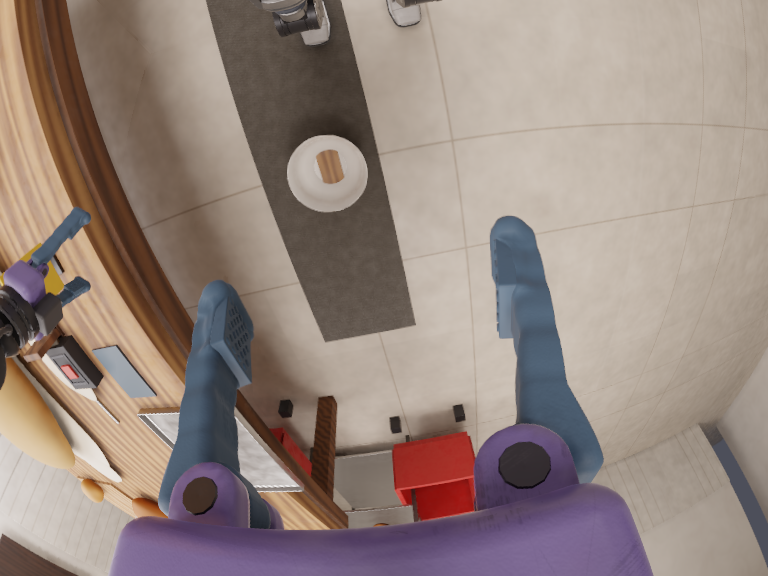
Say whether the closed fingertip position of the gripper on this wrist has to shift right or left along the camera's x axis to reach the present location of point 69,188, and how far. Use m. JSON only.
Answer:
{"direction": "left", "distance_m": 0.576}

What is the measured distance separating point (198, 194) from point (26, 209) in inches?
37.43

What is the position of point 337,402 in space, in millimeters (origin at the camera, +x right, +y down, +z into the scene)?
(-302, 743, 2153)

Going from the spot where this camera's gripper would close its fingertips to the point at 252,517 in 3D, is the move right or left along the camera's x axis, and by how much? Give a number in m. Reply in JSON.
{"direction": "left", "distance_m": 0.019}

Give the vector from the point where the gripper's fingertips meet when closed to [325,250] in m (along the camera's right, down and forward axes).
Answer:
(-0.254, -0.164, 1.399)

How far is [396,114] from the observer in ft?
4.00

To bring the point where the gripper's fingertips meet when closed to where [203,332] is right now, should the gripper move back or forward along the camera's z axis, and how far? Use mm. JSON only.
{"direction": "back", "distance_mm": 26}

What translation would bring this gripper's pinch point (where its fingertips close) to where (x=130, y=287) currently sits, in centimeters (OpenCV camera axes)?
(-52.6, 0.3, 46.0)

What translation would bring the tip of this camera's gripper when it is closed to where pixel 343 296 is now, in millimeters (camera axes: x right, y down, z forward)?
(-188, 46, 1544)

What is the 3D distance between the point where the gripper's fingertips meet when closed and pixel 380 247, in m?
1.42

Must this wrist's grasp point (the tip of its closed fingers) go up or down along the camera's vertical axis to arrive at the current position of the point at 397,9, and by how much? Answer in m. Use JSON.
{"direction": "up", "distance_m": 0.966}

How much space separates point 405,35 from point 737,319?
365.6cm

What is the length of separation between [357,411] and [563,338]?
4.652 feet

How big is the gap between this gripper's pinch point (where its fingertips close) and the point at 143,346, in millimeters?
744

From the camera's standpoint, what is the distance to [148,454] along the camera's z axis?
0.94 meters

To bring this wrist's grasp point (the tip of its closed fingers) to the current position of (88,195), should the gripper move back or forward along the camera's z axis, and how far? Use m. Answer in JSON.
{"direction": "forward", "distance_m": 0.354}

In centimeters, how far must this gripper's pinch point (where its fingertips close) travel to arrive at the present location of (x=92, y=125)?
74.7

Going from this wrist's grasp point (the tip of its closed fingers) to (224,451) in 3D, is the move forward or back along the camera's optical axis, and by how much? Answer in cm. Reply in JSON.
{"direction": "back", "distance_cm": 5.9}

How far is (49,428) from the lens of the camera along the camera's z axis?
0.70 meters

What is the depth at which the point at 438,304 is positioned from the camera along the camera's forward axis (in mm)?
1740
